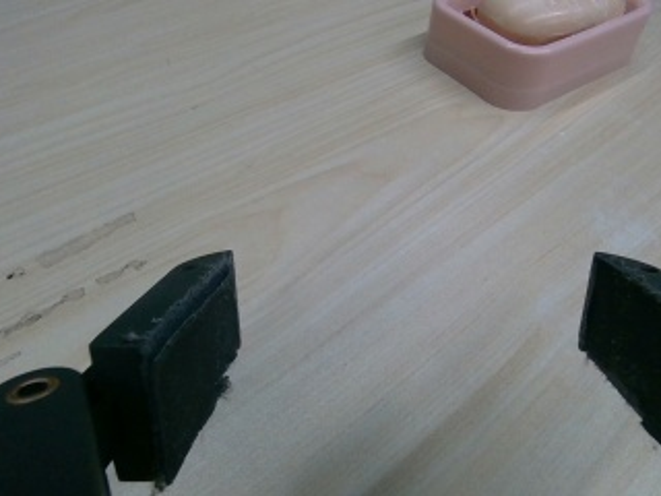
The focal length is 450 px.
camera to pixel 513,447 distance pls

139 mm

Which is more close to camera, pixel 304,375 or pixel 560,94?

pixel 304,375

the depth at pixel 149,445?

70 mm

So how far is pixel 160,300 from pixel 149,445?

22 mm

Depth to pixel 160,300, please.

77 mm

Camera-to-pixel 234,139 range?

236 mm

Please report the distance between the lens and pixel 418,197.

207 mm

So how far is pixel 234,139 from pixel 560,94?

188 mm

